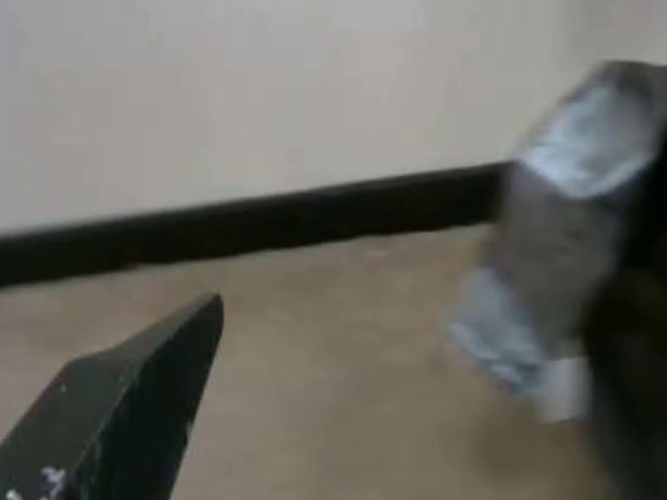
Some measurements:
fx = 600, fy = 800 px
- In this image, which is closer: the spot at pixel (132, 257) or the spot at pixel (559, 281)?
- The spot at pixel (559, 281)
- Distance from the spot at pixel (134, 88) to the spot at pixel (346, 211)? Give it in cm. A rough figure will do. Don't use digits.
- Twenty-two centimetres
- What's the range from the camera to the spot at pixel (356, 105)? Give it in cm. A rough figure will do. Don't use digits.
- Sixty centimetres
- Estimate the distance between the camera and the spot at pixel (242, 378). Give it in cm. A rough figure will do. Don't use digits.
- Fifty-eight centimetres
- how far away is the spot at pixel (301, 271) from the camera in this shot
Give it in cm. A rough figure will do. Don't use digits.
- Sixty-six centimetres
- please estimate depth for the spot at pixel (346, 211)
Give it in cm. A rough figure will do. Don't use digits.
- Sixty-six centimetres
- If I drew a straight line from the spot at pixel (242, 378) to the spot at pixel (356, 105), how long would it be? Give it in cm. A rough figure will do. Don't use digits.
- Twenty-three centimetres
